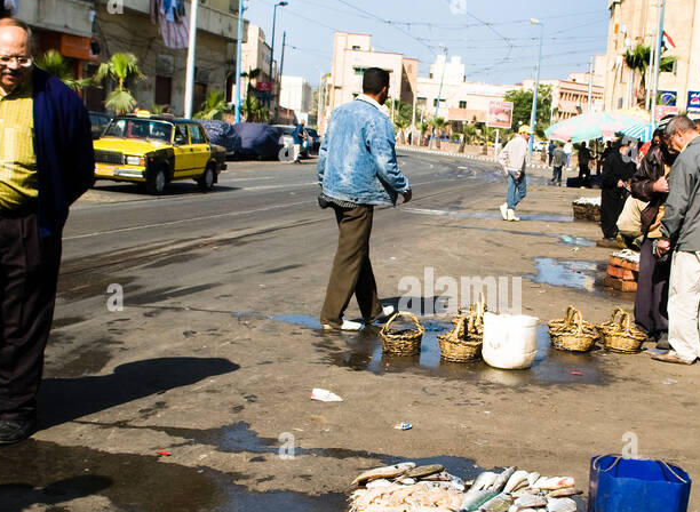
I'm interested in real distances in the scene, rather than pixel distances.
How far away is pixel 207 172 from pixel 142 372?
21238 mm

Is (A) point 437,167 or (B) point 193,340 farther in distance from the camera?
(A) point 437,167

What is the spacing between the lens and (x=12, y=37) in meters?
5.66

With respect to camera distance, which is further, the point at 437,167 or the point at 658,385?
the point at 437,167

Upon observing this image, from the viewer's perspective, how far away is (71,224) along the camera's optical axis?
55.8 feet

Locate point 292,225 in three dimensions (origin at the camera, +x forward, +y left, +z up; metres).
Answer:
(18.48, 0.96, 0.50)

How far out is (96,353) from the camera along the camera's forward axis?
7869 mm

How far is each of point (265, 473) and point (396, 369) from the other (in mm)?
2695

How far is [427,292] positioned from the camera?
1188cm

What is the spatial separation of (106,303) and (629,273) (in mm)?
6332

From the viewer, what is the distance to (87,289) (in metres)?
10.6

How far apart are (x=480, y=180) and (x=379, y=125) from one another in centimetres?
3862

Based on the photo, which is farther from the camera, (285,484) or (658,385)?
(658,385)

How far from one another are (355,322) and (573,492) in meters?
4.46

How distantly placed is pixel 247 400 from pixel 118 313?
2.95 meters

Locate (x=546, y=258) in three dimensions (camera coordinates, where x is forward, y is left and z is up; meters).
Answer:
(16.43, -3.06, -0.04)

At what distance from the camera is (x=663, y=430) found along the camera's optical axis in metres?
6.60

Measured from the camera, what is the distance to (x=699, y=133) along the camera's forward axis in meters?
8.87

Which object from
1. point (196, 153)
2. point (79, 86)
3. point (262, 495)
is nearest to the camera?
point (262, 495)

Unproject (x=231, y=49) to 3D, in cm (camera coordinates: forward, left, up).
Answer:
(6352, 667, 1176)

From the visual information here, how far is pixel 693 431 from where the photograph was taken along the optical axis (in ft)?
21.7

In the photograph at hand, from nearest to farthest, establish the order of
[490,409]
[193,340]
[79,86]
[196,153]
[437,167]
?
1. [490,409]
2. [193,340]
3. [196,153]
4. [79,86]
5. [437,167]

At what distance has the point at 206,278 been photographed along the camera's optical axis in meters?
11.9
